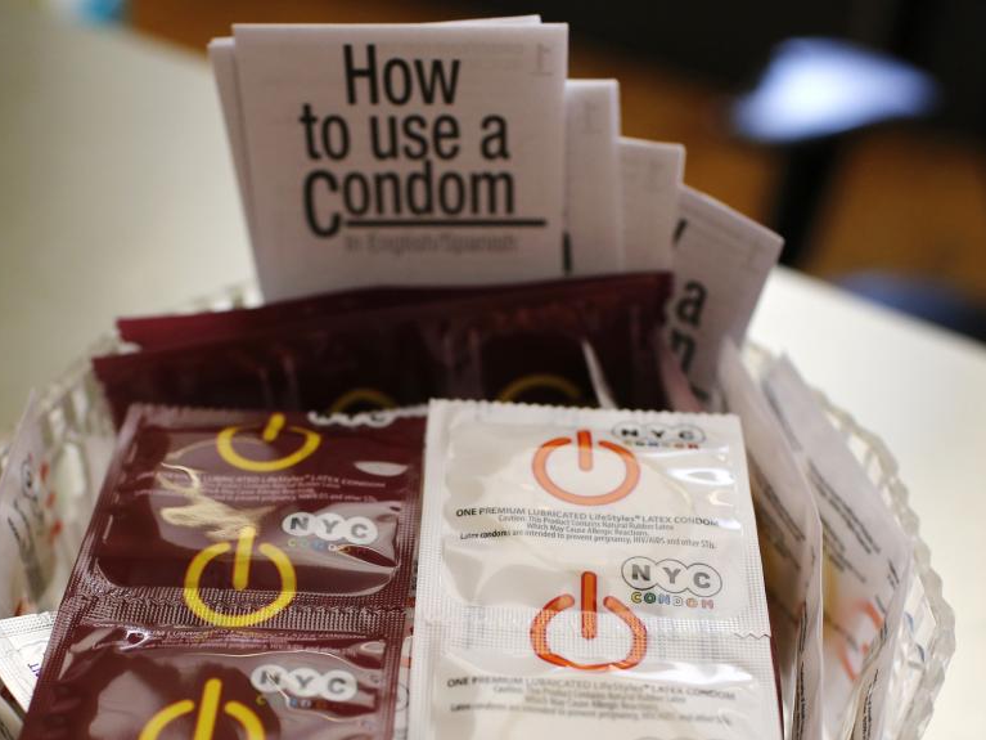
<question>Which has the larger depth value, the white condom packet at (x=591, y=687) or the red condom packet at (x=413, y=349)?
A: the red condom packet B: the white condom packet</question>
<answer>A</answer>
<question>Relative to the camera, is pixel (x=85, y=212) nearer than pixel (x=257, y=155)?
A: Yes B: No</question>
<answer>B</answer>
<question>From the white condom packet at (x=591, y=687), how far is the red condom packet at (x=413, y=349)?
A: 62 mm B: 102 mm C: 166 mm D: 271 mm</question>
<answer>B</answer>
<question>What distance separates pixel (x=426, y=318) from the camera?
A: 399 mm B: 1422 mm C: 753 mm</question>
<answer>A</answer>
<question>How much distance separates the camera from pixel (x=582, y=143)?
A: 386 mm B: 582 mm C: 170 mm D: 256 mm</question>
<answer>A</answer>
